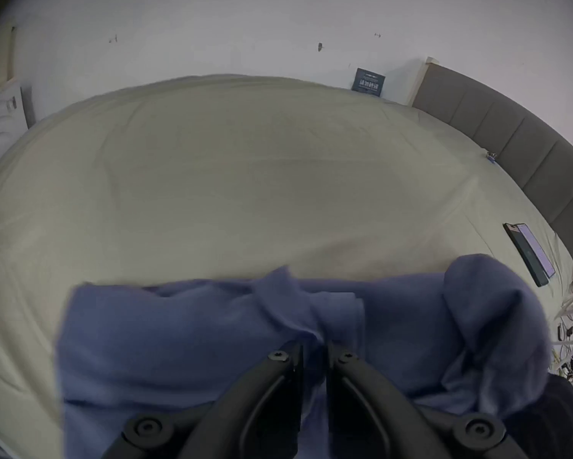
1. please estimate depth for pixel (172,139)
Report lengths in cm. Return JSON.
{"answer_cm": 30.0}
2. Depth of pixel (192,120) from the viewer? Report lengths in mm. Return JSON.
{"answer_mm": 355}
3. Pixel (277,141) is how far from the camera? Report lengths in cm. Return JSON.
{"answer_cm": 32.5}
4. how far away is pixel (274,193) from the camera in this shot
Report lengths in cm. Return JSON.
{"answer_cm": 24.0}
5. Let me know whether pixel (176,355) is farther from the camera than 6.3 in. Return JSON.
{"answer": false}
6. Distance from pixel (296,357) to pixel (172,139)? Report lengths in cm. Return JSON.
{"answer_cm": 34.8}
